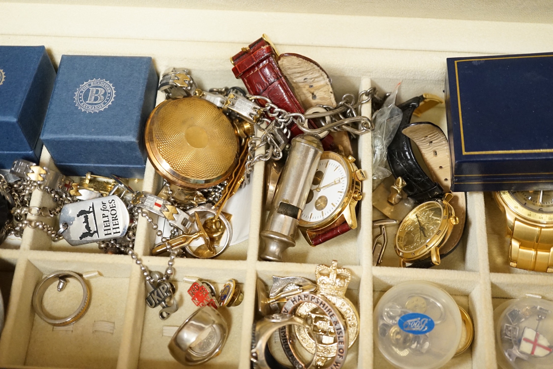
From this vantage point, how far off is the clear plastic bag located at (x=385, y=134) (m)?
Roughly 0.394 m from the viewpoint.

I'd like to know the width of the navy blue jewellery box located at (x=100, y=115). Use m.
I'd say 0.078 m.

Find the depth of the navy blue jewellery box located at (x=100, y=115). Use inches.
Around 14.8 in.

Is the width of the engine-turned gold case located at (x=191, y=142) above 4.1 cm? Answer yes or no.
Yes.

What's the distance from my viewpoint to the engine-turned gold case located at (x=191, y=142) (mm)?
Its depth is about 377 mm.

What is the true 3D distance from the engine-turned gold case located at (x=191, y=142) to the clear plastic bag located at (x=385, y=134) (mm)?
About 124 mm, straight-line.

